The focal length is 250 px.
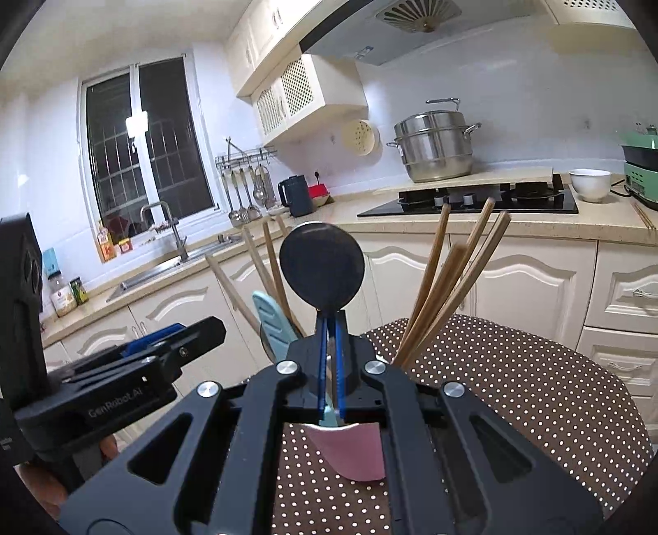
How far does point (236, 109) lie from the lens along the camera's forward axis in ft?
4.98

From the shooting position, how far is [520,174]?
595mm

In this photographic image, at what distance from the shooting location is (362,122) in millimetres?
1300

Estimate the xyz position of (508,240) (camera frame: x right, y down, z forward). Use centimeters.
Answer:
(41.4, -3.2, 48.4)

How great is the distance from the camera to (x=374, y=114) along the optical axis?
1.25 meters

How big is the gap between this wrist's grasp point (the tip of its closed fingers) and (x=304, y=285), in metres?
0.03

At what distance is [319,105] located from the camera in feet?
3.63

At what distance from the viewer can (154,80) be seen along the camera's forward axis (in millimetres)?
1164

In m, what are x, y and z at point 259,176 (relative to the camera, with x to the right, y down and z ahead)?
(-0.495, -0.542, 1.667)

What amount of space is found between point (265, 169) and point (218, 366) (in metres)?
1.31

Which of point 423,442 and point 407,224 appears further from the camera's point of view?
point 407,224

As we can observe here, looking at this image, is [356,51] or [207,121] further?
[207,121]

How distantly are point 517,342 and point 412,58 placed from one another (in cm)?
127.3

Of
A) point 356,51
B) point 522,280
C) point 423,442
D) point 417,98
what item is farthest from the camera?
point 417,98

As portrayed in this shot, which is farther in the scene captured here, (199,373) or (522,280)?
(199,373)

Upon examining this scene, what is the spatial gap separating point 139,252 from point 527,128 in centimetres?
210.5

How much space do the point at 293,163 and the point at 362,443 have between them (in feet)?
6.22

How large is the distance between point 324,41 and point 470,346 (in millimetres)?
1079

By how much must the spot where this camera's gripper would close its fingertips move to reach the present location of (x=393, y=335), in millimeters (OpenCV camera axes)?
(95, 88, 237)

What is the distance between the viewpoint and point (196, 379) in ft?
3.13

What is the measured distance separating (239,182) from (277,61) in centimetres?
84.0

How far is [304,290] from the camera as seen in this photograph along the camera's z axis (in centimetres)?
11.5

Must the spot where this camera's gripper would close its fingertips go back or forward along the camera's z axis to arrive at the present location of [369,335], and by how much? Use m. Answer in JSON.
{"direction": "forward", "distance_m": 0.253}

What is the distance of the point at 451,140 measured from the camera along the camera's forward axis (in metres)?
0.72

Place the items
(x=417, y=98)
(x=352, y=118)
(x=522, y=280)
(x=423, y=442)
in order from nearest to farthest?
(x=423, y=442), (x=522, y=280), (x=417, y=98), (x=352, y=118)

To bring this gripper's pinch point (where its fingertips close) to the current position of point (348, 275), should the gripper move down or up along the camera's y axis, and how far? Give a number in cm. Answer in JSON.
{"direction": "up", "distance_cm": 2.7}

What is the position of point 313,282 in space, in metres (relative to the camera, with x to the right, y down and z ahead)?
(-0.008, 0.013, 0.114)
